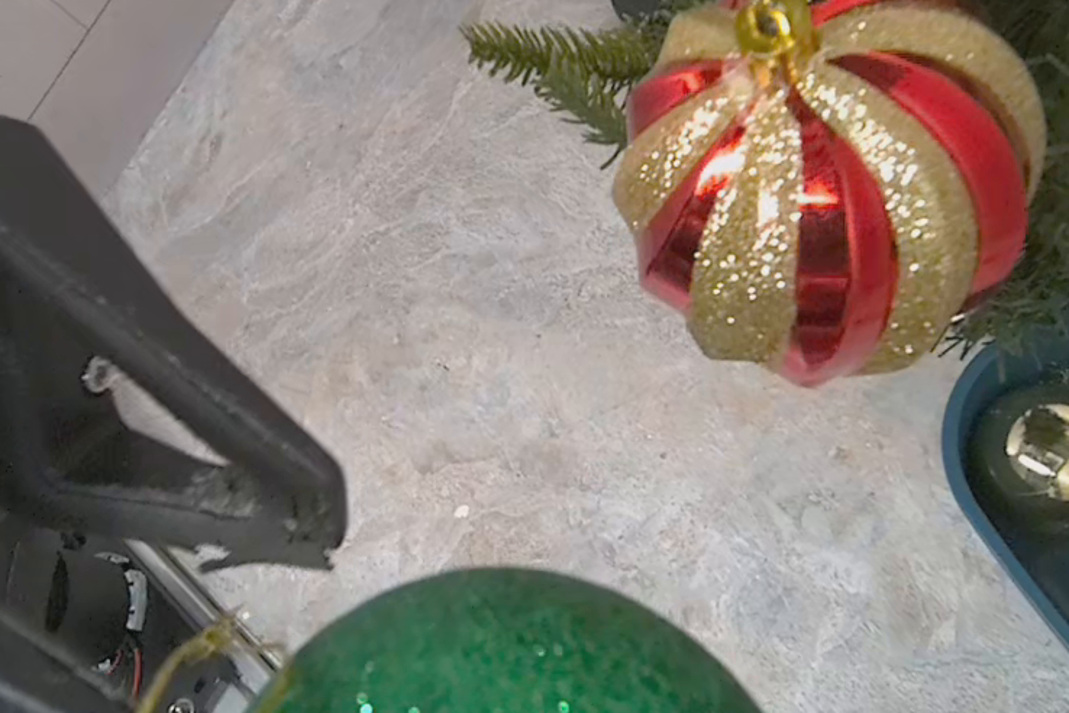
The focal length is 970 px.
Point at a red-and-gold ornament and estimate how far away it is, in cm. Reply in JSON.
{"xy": [833, 115], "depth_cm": 15.3}
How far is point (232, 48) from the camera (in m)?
0.78
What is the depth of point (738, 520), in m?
0.48
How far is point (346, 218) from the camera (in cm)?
66.1
